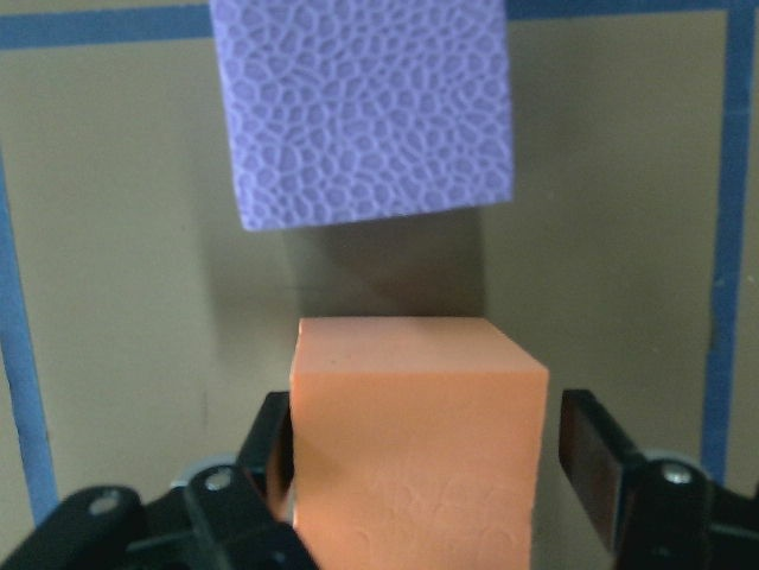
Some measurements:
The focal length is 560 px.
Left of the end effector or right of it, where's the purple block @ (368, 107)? left
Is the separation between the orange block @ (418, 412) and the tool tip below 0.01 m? Nope
